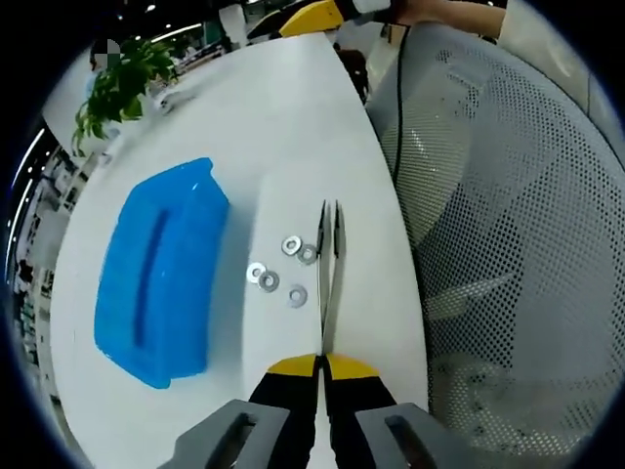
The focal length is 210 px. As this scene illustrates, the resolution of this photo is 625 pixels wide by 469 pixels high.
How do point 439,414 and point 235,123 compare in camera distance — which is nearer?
point 439,414

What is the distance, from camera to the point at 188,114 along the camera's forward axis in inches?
12.13

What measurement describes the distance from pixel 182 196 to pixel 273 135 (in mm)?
129

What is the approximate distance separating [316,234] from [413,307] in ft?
0.291

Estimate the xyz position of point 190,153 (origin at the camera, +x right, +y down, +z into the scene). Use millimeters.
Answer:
(-196, -149, 231)

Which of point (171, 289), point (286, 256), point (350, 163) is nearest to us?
point (171, 289)

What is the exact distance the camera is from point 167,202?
0.568 ft

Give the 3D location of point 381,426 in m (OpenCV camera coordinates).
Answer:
(0.017, 0.052, 0.045)

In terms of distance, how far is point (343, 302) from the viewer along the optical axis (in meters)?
0.136

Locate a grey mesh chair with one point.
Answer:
[509, 244]

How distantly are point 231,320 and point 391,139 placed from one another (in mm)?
243

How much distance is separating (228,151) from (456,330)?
302mm

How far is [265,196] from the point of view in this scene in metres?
0.177

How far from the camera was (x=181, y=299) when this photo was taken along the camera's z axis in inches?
4.24

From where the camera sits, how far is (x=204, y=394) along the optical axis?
11.6 centimetres

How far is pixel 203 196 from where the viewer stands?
0.135 m

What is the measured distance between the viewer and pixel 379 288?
0.450 ft

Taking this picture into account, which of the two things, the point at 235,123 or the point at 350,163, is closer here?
the point at 350,163
